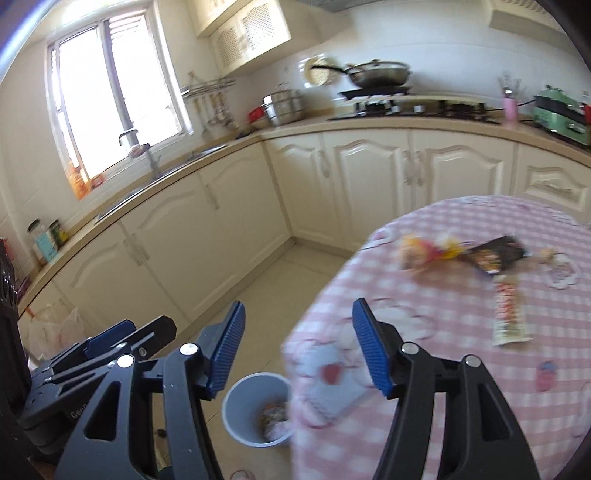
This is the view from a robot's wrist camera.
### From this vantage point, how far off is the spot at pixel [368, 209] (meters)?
1.022 meters

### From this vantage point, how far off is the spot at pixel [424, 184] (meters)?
0.759 meters

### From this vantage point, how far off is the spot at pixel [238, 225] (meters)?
1.212 meters

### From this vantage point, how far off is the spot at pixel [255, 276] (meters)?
1.391 meters

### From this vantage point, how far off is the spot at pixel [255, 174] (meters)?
1.213 meters

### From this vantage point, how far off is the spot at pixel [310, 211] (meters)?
1.305 meters

